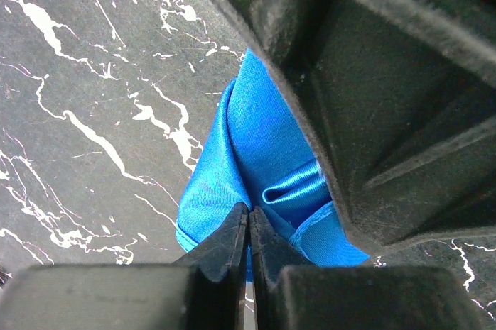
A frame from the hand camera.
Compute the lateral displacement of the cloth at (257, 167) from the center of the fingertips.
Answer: Right: 0.4 cm.
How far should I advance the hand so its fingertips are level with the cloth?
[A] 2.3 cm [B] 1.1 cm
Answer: B
